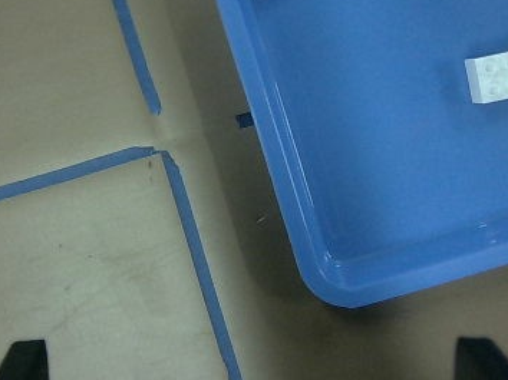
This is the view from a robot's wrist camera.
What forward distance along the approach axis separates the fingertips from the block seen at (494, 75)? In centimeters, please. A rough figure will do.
31 cm along the approach axis.
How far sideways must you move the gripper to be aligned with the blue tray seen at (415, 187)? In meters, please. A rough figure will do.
For the blue tray seen at (415, 187): 0.14 m right.
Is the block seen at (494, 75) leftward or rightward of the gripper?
Right, judging by the image.
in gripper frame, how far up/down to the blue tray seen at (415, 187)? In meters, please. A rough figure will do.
In the gripper's frame, the vertical correction needed to align with the blue tray seen at (415, 187) is 0.04 m down.
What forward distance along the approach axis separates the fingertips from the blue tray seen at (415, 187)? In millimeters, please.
Estimated 327 mm.
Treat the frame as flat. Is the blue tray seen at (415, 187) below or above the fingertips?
The blue tray seen at (415, 187) appears above the fingertips in the frame.
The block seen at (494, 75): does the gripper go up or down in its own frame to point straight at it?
For pointing at the block seen at (494, 75), the required vertical shift in the gripper's frame is up.
